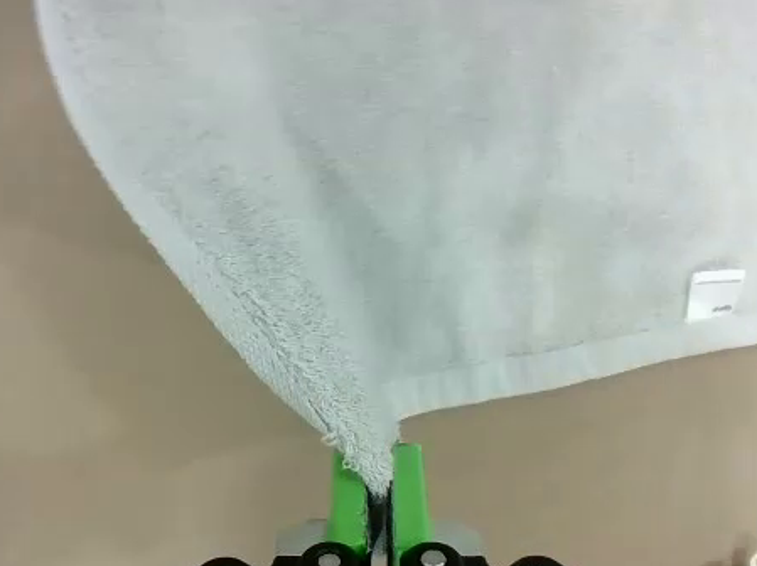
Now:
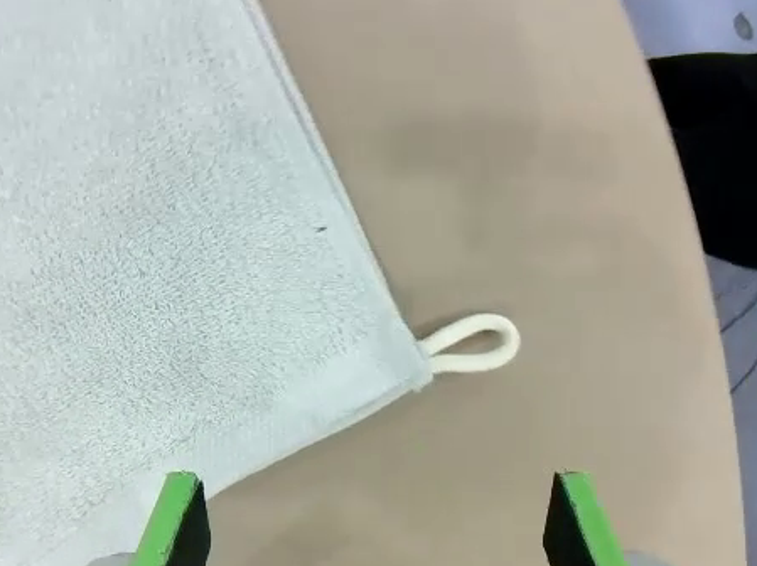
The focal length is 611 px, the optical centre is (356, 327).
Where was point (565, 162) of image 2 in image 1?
out of view
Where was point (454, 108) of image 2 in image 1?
out of view
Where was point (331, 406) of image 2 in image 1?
[742, 328]
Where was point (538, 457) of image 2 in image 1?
out of view
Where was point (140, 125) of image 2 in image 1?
[722, 111]
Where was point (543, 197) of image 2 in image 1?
out of view
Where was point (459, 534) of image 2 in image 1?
[755, 451]
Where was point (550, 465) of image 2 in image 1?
out of view
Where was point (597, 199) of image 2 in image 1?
out of view
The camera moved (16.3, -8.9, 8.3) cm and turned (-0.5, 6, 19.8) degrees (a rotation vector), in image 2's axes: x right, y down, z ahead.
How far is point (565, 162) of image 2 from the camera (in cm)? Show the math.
Same point in image 1: out of view, so can't triangulate
Depth by eye ≈ 20.8 cm
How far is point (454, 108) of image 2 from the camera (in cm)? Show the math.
Same point in image 1: out of view, so can't triangulate
Depth by eye ≈ 19.1 cm
